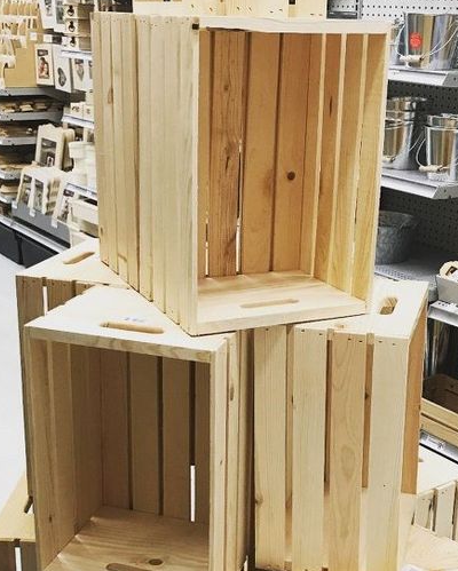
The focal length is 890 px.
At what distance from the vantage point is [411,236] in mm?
3679

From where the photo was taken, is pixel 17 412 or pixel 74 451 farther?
pixel 17 412

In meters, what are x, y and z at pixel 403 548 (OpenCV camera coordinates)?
(0.38, 0.58, 1.95)

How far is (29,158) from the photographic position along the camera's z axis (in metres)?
6.66

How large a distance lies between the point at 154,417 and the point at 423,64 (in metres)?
1.73

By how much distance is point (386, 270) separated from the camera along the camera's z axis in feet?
11.5

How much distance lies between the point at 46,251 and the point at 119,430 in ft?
12.7

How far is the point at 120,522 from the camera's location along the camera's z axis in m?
2.04

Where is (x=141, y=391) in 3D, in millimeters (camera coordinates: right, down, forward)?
(-195, 238, 1989)

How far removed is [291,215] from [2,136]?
4735mm

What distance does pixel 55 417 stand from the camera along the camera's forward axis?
6.08 feet

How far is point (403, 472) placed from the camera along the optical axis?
2.21 meters

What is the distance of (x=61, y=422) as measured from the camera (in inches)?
73.9

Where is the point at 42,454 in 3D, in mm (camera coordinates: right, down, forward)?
(-385, 351, 1843)

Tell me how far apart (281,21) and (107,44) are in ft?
1.66

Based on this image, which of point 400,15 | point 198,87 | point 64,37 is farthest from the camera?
point 64,37

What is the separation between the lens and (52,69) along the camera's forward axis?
5960 mm

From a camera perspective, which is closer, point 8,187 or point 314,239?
point 314,239

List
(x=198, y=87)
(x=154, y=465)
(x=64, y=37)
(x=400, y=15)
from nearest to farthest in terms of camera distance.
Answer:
1. (x=198, y=87)
2. (x=154, y=465)
3. (x=400, y=15)
4. (x=64, y=37)

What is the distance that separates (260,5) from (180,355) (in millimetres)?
701

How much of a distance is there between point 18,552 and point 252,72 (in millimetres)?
1279

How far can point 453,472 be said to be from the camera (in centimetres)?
237

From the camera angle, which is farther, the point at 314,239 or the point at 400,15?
the point at 400,15
